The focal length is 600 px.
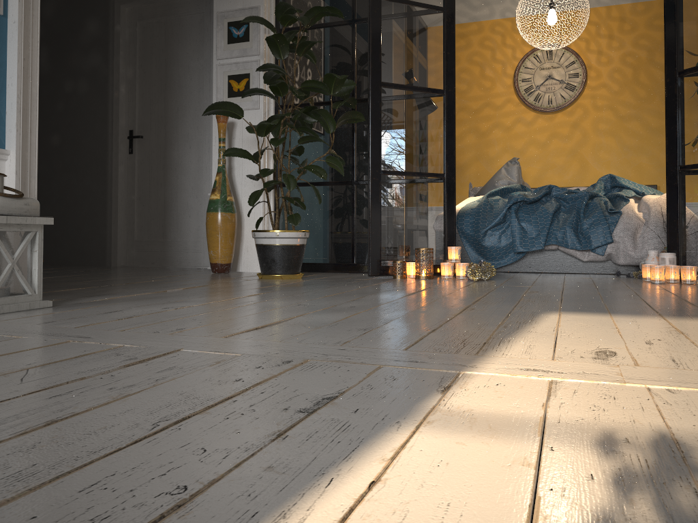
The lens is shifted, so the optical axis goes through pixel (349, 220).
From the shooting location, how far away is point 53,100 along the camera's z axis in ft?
17.6

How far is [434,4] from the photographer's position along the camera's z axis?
3969mm

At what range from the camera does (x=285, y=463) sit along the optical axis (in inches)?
26.7

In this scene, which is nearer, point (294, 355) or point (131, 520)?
point (131, 520)

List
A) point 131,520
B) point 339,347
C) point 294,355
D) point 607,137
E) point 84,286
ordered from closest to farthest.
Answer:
1. point 131,520
2. point 294,355
3. point 339,347
4. point 84,286
5. point 607,137

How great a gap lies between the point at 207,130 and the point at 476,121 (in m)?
3.08

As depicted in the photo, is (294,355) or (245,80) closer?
(294,355)

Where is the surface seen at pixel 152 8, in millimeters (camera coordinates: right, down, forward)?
(-1678, -1809, 5146)

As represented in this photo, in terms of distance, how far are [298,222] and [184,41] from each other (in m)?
2.32

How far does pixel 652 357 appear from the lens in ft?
4.21

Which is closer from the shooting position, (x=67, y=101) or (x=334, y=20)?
(x=334, y=20)

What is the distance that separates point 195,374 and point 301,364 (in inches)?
8.3

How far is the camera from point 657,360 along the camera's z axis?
125cm

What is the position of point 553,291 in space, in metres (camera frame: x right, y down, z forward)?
(0.97, 0.33, 2.85)

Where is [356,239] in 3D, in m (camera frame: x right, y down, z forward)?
(0.05, 0.13, 4.24)

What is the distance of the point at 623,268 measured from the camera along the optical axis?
410cm

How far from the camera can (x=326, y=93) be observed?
387 centimetres

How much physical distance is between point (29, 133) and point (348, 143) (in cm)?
224

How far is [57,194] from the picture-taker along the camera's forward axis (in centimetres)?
531

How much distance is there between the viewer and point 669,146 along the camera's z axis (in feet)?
11.7

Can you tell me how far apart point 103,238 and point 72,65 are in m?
1.57

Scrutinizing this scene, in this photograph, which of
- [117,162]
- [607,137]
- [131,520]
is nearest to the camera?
[131,520]

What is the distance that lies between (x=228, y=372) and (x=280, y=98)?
356 centimetres
